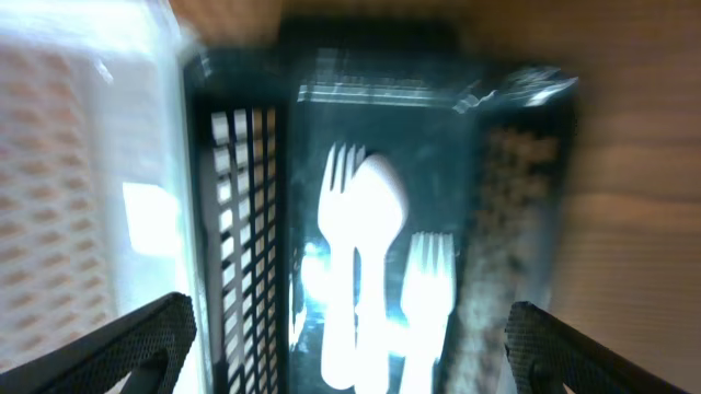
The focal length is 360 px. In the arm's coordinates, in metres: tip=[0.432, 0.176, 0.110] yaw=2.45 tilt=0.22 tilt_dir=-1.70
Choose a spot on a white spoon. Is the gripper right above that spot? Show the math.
White spoon: at (378, 196)
Where the gripper would land: (371, 210)
Gap right in the image ≈ 0.004 m
Gap up in the image ≈ 0.009 m
Image right, in the arm's axes = (cos(yaw), sin(yaw)) = (cos(2.45), sin(2.45)) = (-0.770, 0.638)
Image up, in the arm's axes = (-sin(yaw), cos(yaw)) = (-0.638, -0.770)
Move = gap right * image right + gap up * image up = 0.004 * (-0.770, 0.638) + 0.009 * (-0.638, -0.770) = (-0.009, -0.004) m
Goal = tip + move = (0.432, 0.176) + (-0.009, -0.004) = (0.423, 0.172) m
Length of the move = sqrt((-0.009)^2 + (-0.004)^2) = 0.010 m
Lined up (within 0.02 m)? 0.010 < 0.02, so yes
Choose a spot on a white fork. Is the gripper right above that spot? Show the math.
White fork: at (429, 275)
Where the gripper would land: (371, 210)
Gap right in the image ≈ 0.035 m
Gap up in the image ≈ -0.038 m
Image right, in the arm's axes = (cos(yaw), sin(yaw)) = (cos(2.45), sin(2.45)) = (-0.770, 0.638)
Image up, in the arm's axes = (-sin(yaw), cos(yaw)) = (-0.638, -0.770)
Move = gap right * image right + gap up * image up = 0.035 * (-0.770, 0.638) + (-0.038) * (-0.638, -0.770) = (-0.003, 0.052) m
Goal = tip + move = (0.432, 0.176) + (-0.003, 0.052) = (0.429, 0.228) m
Length of the move = sqrt((-0.003)^2 + 0.052^2) = 0.052 m
Lined up (within 0.02 m)? 0.052 >= 0.02, so no
